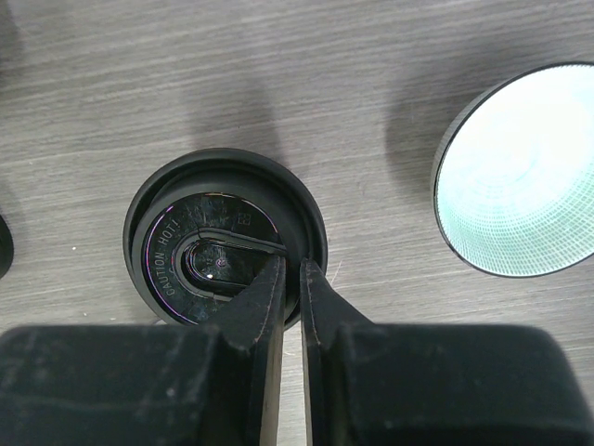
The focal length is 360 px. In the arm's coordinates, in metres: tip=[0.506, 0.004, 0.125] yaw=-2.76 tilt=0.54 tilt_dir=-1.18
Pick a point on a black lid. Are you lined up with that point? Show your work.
Black lid: at (187, 233)
Spot straight below the gripper: (291, 266)
Offset right in the image ≈ -0.042 m
Offset up in the image ≈ 0.015 m
Image right, in the arm's axes = (cos(yaw), sin(yaw)) = (cos(-2.76), sin(-2.76)) = (-0.928, -0.372)
Image up, in the arm's axes = (-sin(yaw), cos(yaw)) = (0.372, -0.928)
Move = offset right × image right + offset up × image up = -0.042 × (-0.928, -0.372) + 0.015 × (0.372, -0.928) = (0.045, 0.002) m
Target = tip + move = (0.506, 0.004) + (0.045, 0.002) = (0.551, 0.006) m
Length of the move = √(0.045² + 0.002²) = 0.045 m
Lined up (within 0.02 m)? 0.045 ≥ 0.02, so no
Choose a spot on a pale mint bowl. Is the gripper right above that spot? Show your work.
Pale mint bowl: at (521, 172)
Spot straight below the gripper: (291, 266)
Offset right in the image ≈ 0.140 m
Offset up in the image ≈ 0.024 m
Image right, in the arm's axes = (cos(yaw), sin(yaw)) = (cos(-2.76), sin(-2.76)) = (-0.928, -0.372)
Image up, in the arm's axes = (-sin(yaw), cos(yaw)) = (0.372, -0.928)
Move = offset right × image right + offset up × image up = 0.140 × (-0.928, -0.372) + 0.024 × (0.372, -0.928) = (-0.121, -0.074) m
Target = tip + move = (0.506, 0.004) + (-0.121, -0.074) = (0.385, -0.070) m
Length of the move = √((-0.121)² + (-0.074)²) = 0.142 m
Lined up (within 0.02 m)? 0.142 ≥ 0.02, so no
